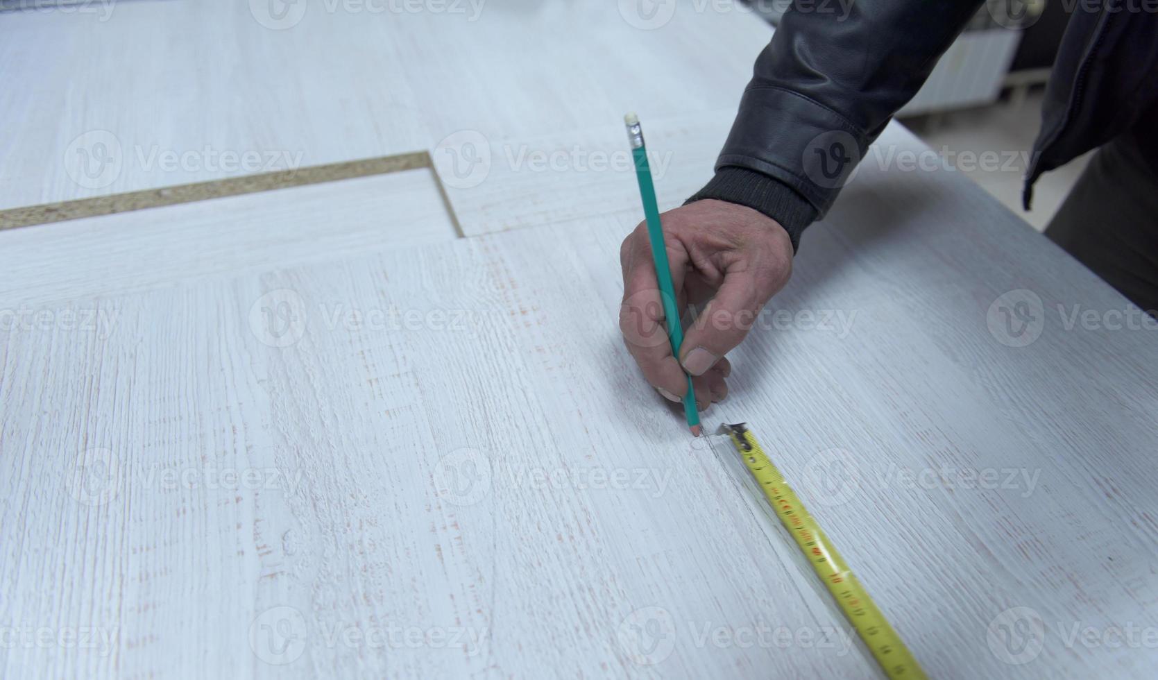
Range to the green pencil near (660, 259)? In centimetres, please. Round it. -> 49
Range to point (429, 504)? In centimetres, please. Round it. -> 45
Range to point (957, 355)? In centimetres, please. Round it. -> 53
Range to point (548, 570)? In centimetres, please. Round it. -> 43
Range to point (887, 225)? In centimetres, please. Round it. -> 63
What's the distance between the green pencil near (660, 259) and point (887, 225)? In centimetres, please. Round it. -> 23
